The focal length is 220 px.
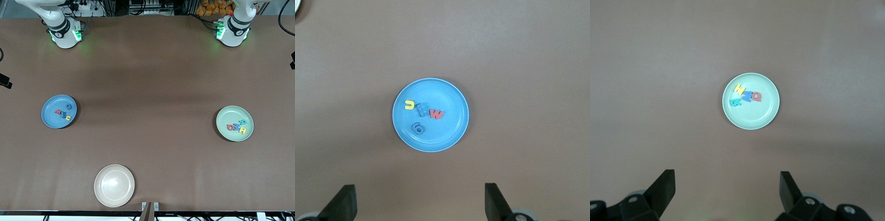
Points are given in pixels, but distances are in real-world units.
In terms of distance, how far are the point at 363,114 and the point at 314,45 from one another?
0.214 metres

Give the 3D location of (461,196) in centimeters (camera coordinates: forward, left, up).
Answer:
(64.7, -5.6, -25.2)

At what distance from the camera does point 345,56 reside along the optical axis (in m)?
0.547

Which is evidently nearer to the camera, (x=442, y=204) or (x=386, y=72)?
(x=386, y=72)

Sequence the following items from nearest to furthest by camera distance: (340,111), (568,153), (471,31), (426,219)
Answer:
(471,31), (340,111), (568,153), (426,219)

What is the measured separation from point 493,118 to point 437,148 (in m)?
0.170

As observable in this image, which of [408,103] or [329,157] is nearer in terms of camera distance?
[408,103]

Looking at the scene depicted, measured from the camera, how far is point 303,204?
642 millimetres

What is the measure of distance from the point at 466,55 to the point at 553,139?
0.335 meters

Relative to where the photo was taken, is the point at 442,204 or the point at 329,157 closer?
the point at 329,157

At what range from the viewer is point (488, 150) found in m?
0.615

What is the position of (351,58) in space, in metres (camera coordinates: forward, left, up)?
(0.549, 0.233, 0.134)

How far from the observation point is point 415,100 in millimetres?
574

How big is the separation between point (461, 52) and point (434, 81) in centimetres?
9.9

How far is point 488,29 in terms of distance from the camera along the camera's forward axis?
0.542 metres

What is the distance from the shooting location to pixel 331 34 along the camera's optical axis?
0.534 m

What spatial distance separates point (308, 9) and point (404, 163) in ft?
1.533

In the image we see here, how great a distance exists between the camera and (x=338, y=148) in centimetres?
60.4

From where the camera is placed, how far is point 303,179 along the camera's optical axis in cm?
62.3

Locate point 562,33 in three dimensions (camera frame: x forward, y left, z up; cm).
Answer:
(54.8, -30.0, 19.4)

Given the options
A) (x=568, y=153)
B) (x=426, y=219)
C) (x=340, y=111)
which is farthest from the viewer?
(x=426, y=219)

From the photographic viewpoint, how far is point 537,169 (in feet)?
2.074

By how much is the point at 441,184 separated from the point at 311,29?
53.8 cm
